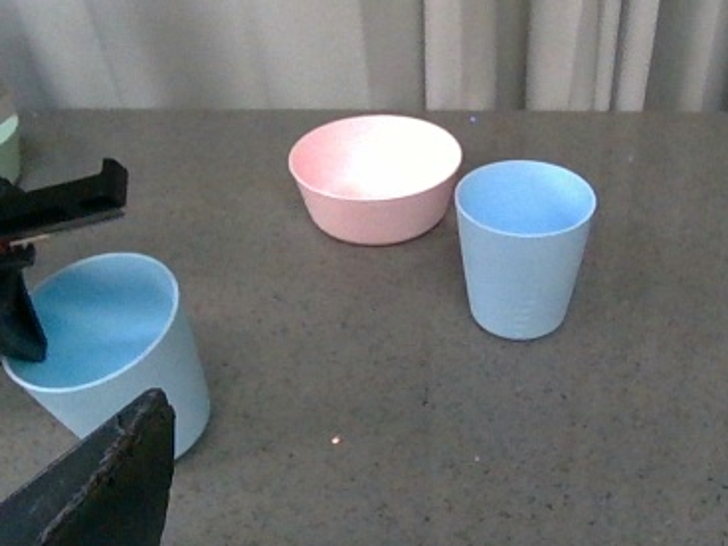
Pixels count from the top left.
Compute the distance from the fingertips to the cup at 525,212. (in mm) 380 mm
